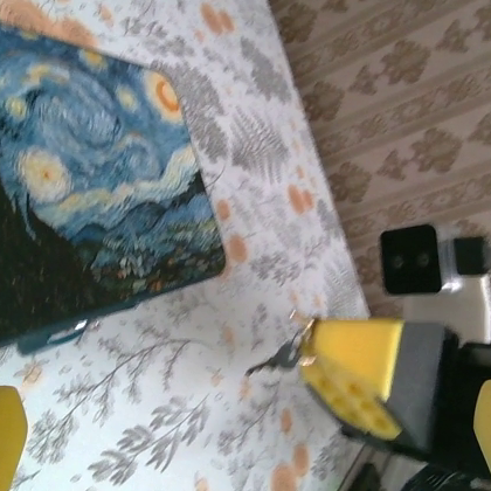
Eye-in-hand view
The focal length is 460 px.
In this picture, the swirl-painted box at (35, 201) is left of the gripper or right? Left
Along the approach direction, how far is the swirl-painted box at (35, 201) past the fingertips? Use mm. Approx. 94 mm
